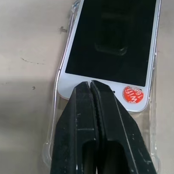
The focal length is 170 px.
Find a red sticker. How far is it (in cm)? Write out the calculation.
Location: (133, 94)
Edge pixels: (122, 93), (142, 98)
Apparent size = sqrt((142 - 122)**2 + (98 - 93)**2) = 21 px
True size ~ 1.2 cm
Distance = focal length * true size / apparent size = 170 * 1.2 / 21 = 9.7 cm
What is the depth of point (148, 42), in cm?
11.2
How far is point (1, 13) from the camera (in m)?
0.152
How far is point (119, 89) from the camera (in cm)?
10.4
